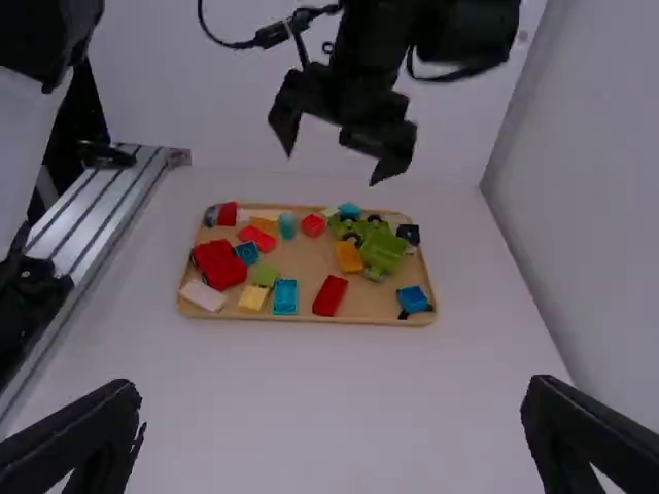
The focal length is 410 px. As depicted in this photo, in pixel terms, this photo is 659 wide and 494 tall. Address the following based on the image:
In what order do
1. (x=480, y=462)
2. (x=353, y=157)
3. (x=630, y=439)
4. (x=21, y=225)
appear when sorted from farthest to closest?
(x=353, y=157) > (x=480, y=462) > (x=21, y=225) > (x=630, y=439)

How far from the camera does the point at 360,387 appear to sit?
1.643ft

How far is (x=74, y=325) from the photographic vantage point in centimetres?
52.9

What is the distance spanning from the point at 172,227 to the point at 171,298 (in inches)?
6.55

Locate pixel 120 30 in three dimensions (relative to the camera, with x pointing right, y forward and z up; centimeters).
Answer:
(-36.0, 68.5, 38.0)

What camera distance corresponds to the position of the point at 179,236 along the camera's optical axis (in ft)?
2.234

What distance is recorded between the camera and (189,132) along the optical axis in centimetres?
80.7

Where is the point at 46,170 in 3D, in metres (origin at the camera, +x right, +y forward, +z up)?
(-0.825, 1.161, 0.237)

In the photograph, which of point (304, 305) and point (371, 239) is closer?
point (304, 305)

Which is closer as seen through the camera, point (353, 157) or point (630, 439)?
point (630, 439)

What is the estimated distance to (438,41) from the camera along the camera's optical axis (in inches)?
11.52

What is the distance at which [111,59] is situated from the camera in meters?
0.715

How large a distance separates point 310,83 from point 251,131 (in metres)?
0.468

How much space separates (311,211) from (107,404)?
68.3cm

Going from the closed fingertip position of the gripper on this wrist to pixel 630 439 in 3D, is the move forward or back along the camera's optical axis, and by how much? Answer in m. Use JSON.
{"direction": "back", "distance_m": 0.032}

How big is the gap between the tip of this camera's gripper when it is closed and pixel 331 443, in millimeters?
393

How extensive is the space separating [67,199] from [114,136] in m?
0.205

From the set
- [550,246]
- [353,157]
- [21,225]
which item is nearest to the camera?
[21,225]

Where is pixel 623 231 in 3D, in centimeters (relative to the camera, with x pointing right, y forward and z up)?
(36.6, 50.0, 2.6)

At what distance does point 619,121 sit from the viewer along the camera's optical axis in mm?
518

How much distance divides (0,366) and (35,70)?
348mm

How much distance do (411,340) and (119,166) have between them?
0.618 meters

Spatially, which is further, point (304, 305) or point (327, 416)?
point (304, 305)

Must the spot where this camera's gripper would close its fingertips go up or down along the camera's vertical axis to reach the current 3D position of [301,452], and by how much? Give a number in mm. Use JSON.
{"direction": "down", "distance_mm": 182}

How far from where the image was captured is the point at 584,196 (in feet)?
1.886

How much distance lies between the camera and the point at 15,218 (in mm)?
343

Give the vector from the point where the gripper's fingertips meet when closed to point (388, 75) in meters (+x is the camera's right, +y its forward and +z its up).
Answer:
(0.045, 0.222, 0.174)
